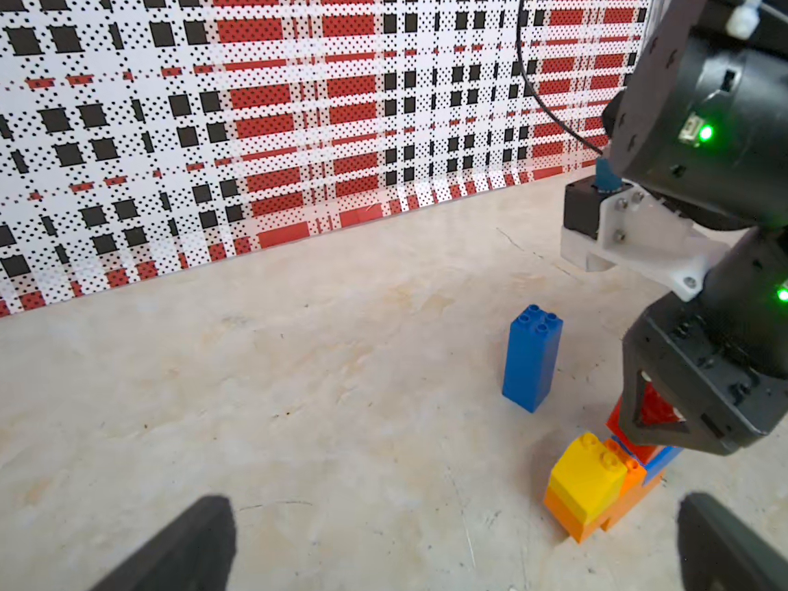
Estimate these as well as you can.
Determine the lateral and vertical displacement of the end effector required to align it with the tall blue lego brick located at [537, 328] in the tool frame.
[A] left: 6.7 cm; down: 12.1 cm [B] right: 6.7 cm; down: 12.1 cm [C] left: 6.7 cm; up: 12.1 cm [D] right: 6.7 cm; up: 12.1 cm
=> B
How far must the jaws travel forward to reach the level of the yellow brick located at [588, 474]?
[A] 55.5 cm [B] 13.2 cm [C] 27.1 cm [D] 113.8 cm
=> B
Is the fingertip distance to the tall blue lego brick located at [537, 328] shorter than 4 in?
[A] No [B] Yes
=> A
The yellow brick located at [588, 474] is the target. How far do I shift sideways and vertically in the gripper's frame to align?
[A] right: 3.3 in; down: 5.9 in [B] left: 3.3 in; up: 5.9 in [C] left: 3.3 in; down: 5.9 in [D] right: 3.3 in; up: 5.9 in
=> A
